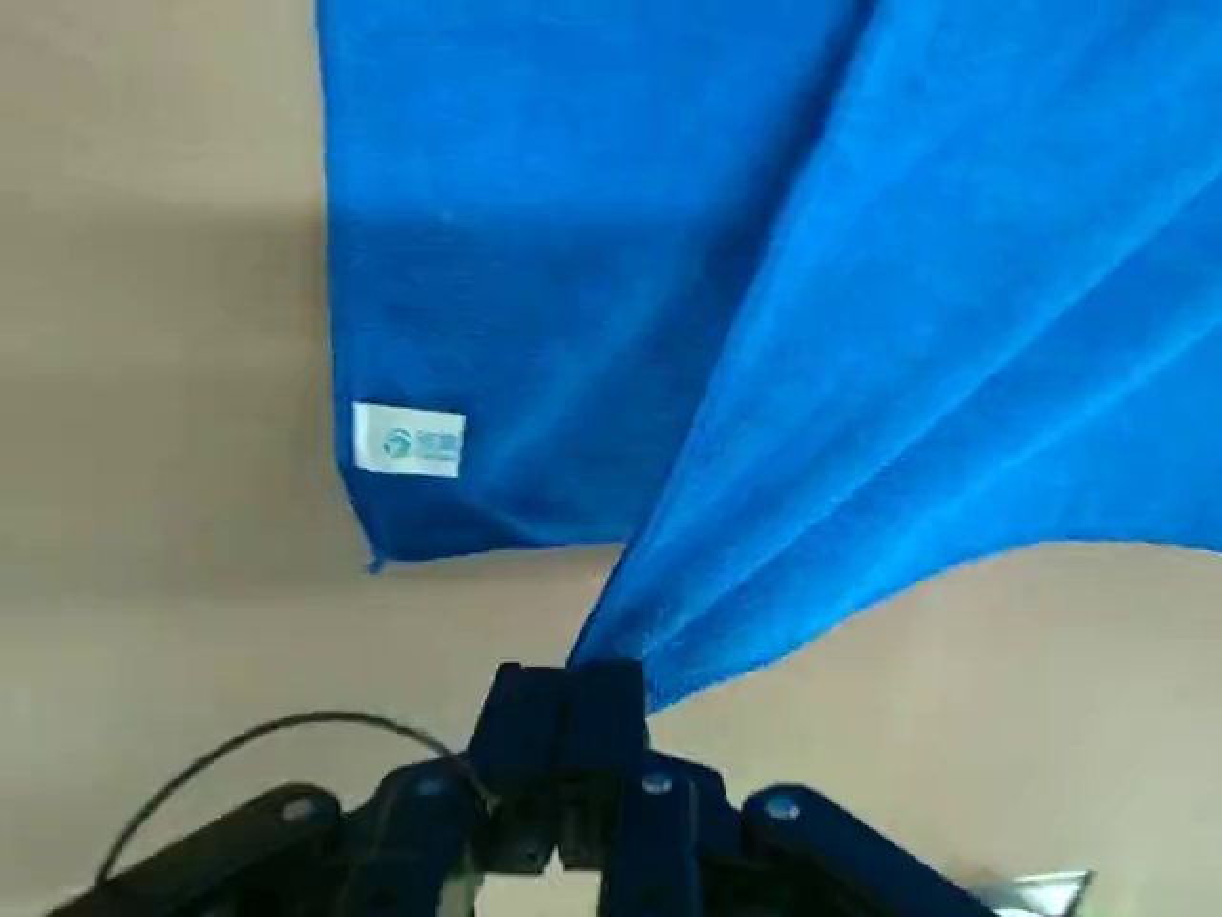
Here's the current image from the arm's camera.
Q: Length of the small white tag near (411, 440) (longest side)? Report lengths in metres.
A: ~0.034 m
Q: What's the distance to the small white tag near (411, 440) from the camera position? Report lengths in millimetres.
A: ~238 mm
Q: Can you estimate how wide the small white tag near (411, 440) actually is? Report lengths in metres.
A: ~0.022 m
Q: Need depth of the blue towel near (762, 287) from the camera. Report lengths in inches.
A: ~9.0 in
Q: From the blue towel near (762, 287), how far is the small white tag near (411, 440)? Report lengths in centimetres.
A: ~12.1 cm
